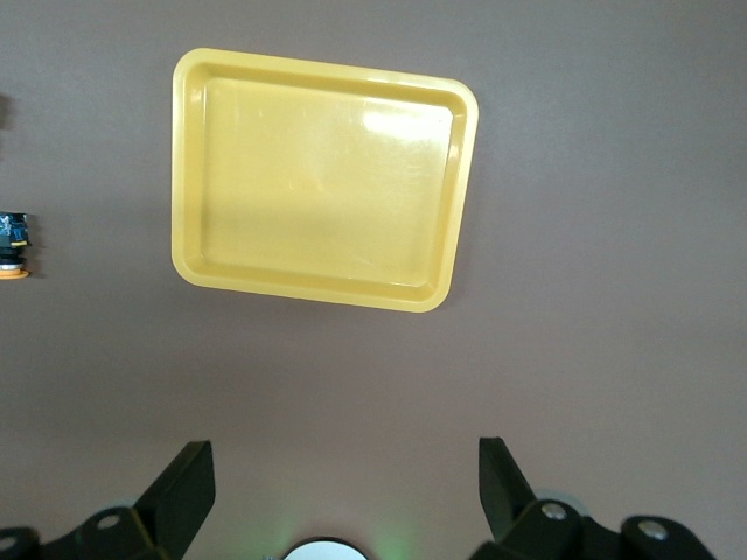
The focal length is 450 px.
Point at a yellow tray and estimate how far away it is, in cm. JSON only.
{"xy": [320, 186], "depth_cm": 53.1}
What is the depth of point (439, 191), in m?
0.528
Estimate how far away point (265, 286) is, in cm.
53.9
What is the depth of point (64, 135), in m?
0.526
